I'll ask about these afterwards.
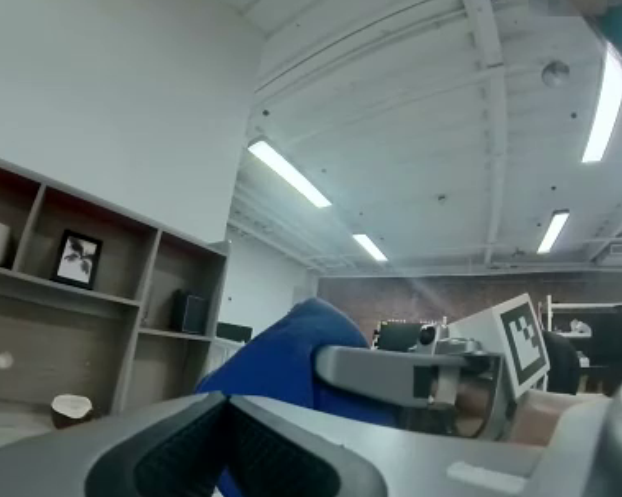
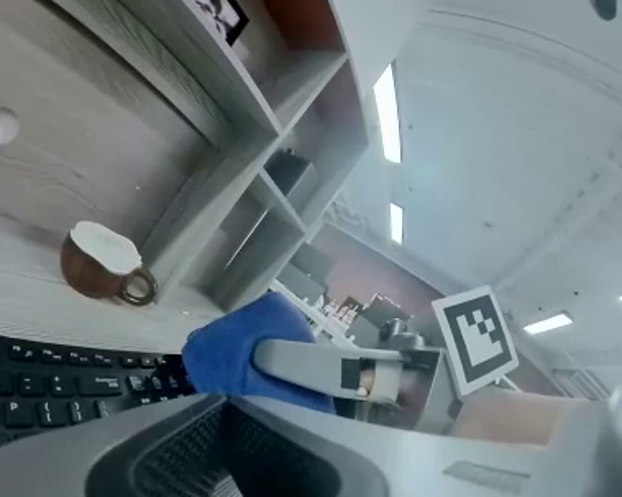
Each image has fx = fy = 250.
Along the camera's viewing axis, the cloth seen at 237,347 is seventeen centimetres out.
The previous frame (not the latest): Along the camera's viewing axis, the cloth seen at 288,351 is fifteen centimetres out.
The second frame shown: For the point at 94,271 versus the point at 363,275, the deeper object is the point at 363,275.
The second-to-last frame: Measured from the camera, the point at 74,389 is thirty-nine centimetres away.
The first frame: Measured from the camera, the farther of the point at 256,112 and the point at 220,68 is the point at 256,112.
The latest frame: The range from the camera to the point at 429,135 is two hundred sixty-six centimetres.
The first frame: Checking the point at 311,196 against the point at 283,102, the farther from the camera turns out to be the point at 311,196.
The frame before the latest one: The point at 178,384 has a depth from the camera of sixty-eight centimetres.
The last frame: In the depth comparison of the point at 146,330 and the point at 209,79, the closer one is the point at 146,330.
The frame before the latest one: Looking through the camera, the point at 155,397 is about sixty centimetres away.
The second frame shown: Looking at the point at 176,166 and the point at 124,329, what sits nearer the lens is the point at 124,329.
